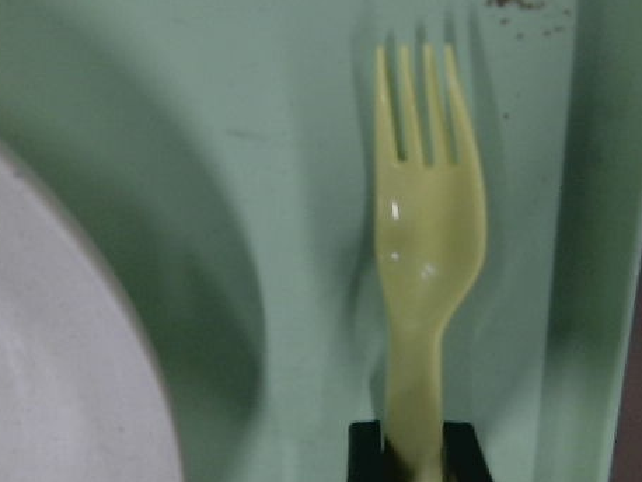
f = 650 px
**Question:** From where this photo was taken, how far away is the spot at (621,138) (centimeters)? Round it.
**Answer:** I'd say 13 cm.

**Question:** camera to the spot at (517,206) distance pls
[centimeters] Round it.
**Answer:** It's 14 cm away.

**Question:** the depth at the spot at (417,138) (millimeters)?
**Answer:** The depth is 133 mm.

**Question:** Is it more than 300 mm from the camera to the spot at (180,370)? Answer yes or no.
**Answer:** No

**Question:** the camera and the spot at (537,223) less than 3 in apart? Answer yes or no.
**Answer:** No

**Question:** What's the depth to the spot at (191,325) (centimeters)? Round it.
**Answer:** Roughly 15 cm.

